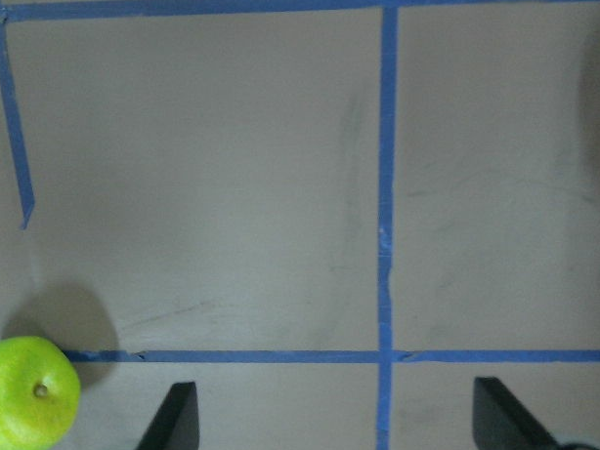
what is distance of the spot at pixel 200,259 to the camera
Measure in millimetres. Tell me briefly.
Answer: 312 mm, roughly.
Compare the depth of the spot at pixel 500,362 and the spot at pixel 177,46. Which is farther? Tell me briefly.
Answer: That's the spot at pixel 500,362.
Camera distance of the spot at pixel 499,158? Measure in millimetres. Tell me briefly.
Answer: Approximately 287 mm.
The spot at pixel 299,90 is how far from the camera? Measure in millimetres. Tell me briefly.
Answer: Roughly 281 mm from the viewpoint.
From where this photo was taken, how far away is the spot at pixel 239,126? Measure in millimetres. Tell me briefly.
Answer: 288 mm.
How far into the scene is the spot at pixel 557,184, counting from the camera? Measure in millimetres. Tell me briefly.
Answer: Close to 290 mm.
If I drew a straight line from the spot at pixel 200,259 to the spot at pixel 239,126, how long would it be? Measure in millimetres. Tell me briefly.
Answer: approx 94 mm
